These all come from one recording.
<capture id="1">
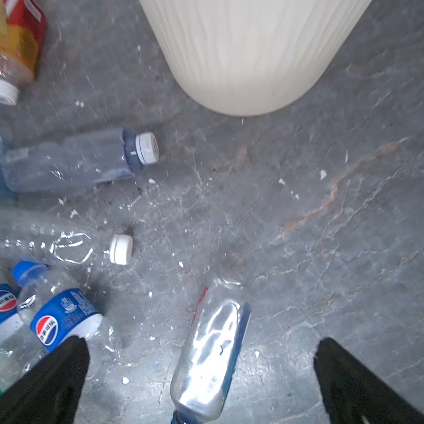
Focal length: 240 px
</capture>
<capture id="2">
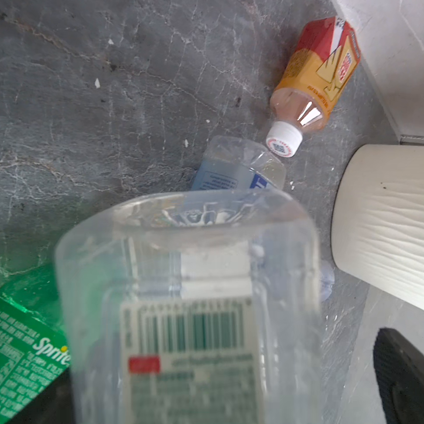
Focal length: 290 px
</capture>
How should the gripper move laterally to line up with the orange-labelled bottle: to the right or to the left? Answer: right
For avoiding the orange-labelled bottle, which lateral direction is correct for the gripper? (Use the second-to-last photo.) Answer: right
